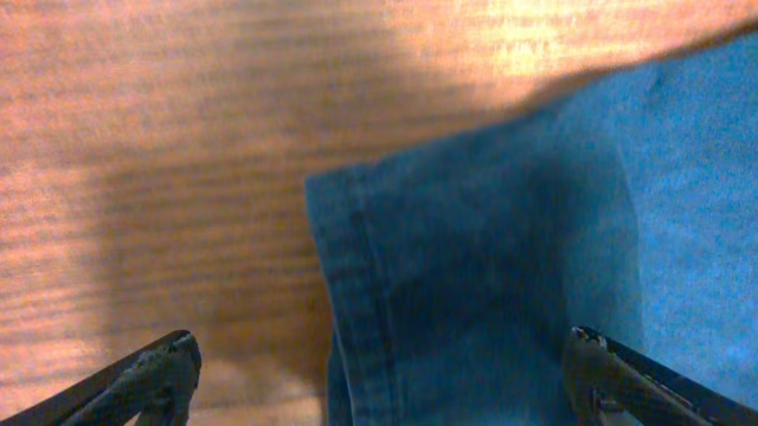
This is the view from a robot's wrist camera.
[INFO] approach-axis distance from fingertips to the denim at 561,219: 1.0 inches
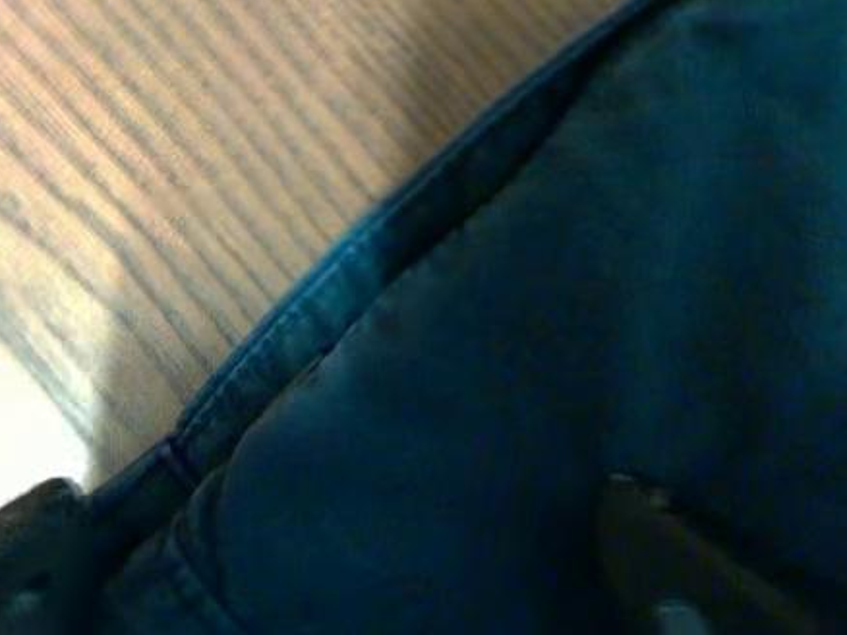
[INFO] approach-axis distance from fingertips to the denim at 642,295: 1.0 inches
